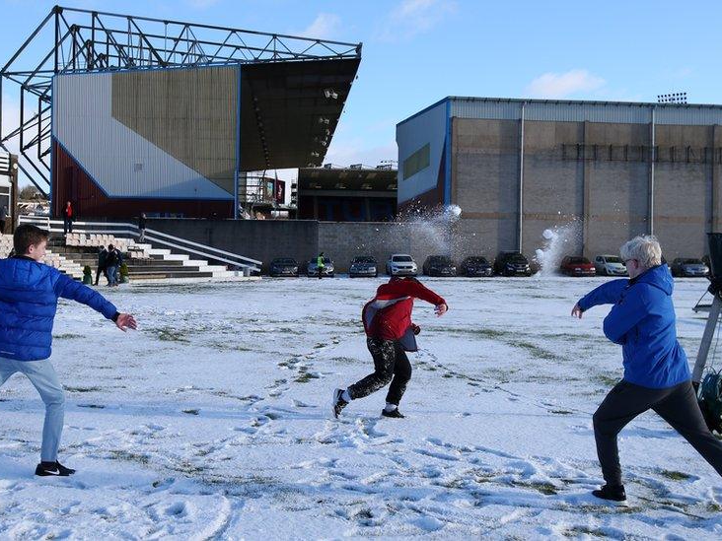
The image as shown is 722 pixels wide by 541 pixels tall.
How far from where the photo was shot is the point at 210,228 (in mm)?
45053

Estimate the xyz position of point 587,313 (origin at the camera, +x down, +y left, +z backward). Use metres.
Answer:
(1.03, -5.39, -19.37)

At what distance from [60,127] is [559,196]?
99.5ft

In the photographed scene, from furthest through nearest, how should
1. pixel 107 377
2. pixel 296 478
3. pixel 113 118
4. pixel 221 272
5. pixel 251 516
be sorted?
1. pixel 113 118
2. pixel 221 272
3. pixel 107 377
4. pixel 296 478
5. pixel 251 516

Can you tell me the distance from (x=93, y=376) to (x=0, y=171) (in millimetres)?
28843

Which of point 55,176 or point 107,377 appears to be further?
point 55,176

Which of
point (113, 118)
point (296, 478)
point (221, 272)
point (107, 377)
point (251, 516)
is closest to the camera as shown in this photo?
point (251, 516)

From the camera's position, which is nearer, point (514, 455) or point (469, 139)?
point (514, 455)

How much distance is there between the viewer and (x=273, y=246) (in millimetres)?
46437

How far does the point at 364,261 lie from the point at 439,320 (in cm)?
2747

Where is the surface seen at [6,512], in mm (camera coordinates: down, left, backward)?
(1350, 1973, -4456)

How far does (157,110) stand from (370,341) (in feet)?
134

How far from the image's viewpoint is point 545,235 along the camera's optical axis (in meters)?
51.3

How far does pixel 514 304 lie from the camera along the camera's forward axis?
23.0 meters

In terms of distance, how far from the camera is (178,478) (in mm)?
5261

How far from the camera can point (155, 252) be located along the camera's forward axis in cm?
3834

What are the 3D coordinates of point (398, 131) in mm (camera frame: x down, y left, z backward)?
(-10607, -2890, -61698)

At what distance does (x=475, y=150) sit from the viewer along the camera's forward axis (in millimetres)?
50943

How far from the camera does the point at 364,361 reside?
428 inches

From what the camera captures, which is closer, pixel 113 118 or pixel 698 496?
pixel 698 496

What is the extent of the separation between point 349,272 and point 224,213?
809 centimetres

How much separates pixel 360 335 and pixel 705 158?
44.9m

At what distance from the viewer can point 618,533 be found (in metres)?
4.35
